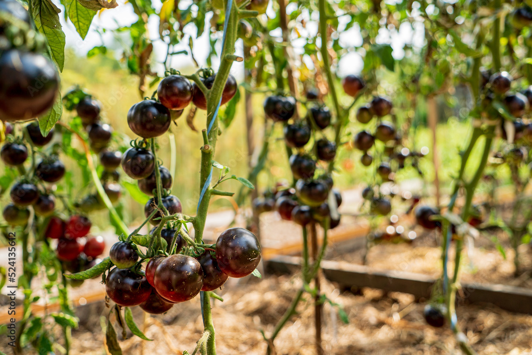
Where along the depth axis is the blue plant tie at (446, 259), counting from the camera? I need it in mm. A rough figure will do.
Roughly 958 mm
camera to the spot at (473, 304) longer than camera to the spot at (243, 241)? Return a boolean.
True
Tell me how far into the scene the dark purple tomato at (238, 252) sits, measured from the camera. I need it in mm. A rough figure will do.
Roughly 455 mm
